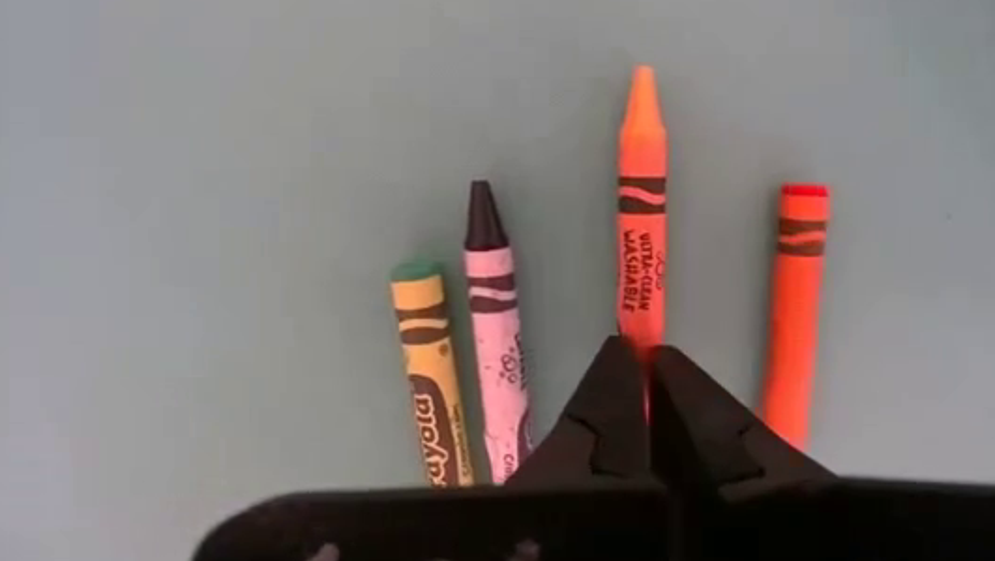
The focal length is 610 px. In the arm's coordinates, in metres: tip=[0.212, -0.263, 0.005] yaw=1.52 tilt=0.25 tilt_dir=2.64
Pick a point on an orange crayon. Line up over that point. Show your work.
Orange crayon: at (639, 209)
Going straight down, the gripper lands at: (645, 369)
Gap right in the picture ≈ -0.003 m
Gap up in the picture ≈ 0.029 m
Picture right, in the arm's axes = (cos(yaw), sin(yaw)) = (cos(1.52), sin(1.52)) = (0.051, 0.999)
Picture up, in the arm's axes = (-sin(yaw), cos(yaw)) = (-0.999, 0.051)
Move = gap right · picture right + gap up · picture up = -0.003 · (0.051, 0.999) + 0.029 · (-0.999, 0.051) = (-0.029, -0.002) m
Target = tip + move = (0.212, -0.263) + (-0.029, -0.002) = (0.183, -0.265) m
Distance to move = √((-0.029)² + (-0.002)²) = 0.029 m
Already lined up (within 0.02 m)? 0.029 ≥ 0.02, so no
